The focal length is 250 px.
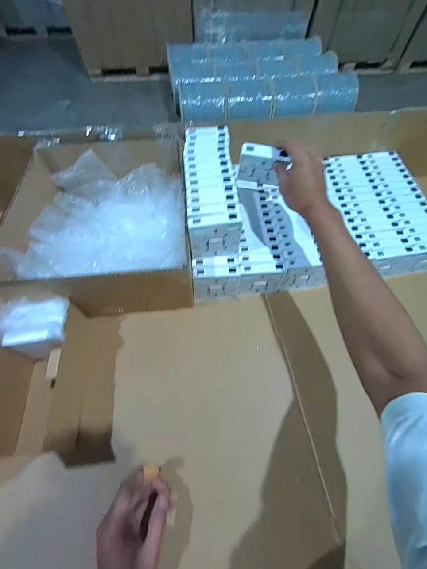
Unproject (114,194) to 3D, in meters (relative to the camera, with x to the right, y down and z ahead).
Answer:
(-0.229, -0.209, 0.589)

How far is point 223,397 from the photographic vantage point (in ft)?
1.45

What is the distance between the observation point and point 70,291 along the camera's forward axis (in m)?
0.41

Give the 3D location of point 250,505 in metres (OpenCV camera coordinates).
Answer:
(0.053, 0.318, 0.363)

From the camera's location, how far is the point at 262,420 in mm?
420

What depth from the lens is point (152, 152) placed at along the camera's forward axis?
588mm

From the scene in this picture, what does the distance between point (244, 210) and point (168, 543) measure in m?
0.55

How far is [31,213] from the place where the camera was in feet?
1.55

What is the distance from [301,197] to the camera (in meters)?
0.39

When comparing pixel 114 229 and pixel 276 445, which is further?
pixel 114 229

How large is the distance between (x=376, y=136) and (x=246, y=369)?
62.8 cm

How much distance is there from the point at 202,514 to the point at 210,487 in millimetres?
31

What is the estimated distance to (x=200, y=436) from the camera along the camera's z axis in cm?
41.2

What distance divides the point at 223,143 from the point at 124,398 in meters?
0.51

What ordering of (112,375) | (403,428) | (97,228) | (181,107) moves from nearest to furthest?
(403,428), (112,375), (97,228), (181,107)

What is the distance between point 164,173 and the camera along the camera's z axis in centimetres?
56.8

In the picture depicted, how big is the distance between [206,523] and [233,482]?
0.06 metres

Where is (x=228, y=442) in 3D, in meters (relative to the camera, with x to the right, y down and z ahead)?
(0.025, 0.255, 0.409)

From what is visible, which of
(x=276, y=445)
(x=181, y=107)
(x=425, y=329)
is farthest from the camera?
(x=181, y=107)

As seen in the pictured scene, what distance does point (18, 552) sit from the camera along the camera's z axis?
330mm

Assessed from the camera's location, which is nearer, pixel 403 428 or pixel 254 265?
pixel 403 428

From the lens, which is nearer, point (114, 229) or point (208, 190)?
point (208, 190)

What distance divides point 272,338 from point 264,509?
9.91 inches
